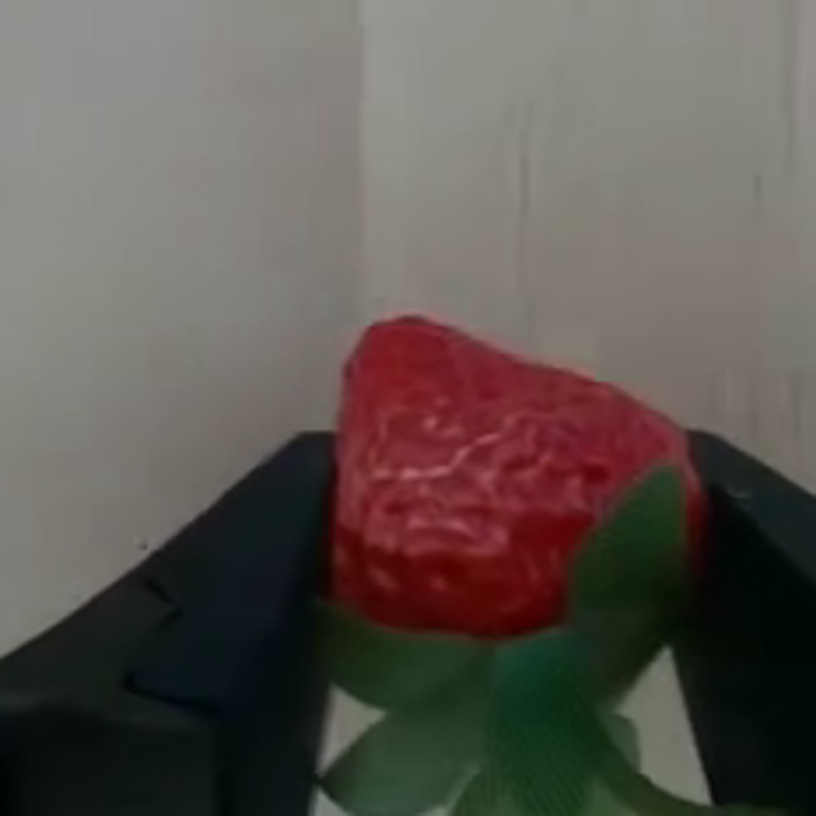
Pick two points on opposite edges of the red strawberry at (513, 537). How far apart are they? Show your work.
Physical span: about 2.4 cm
Opposite edges: (504, 634), (531, 362)
Span in the image = sqrt((531 - 504)^2 + (634 - 362)^2) = 273 px
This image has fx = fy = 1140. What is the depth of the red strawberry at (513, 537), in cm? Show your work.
Distance = focal length * physical span / span in the image = 1140 * 2.4 / 273 = 10.0 cm
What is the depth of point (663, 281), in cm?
12.7
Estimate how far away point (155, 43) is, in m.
0.13
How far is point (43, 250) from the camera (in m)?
0.13
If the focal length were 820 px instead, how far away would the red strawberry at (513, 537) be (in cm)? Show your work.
Distance = focal length * physical span / span in the image = 820 * 2.4 / 273 = 7.2 cm
